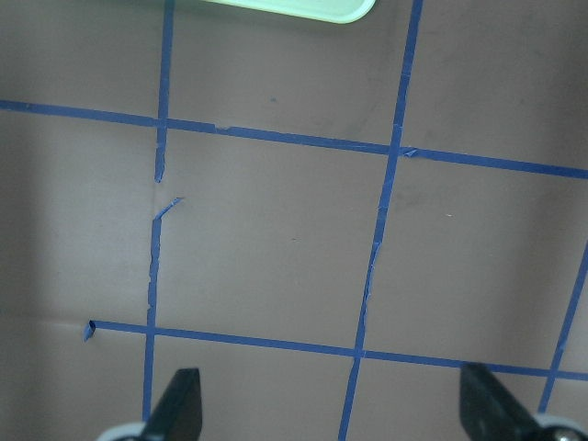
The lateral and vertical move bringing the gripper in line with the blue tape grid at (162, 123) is 15.2 centimetres to the left and 12.9 centimetres up.
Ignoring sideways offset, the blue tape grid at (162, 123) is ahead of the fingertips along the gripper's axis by 29.2 centimetres.
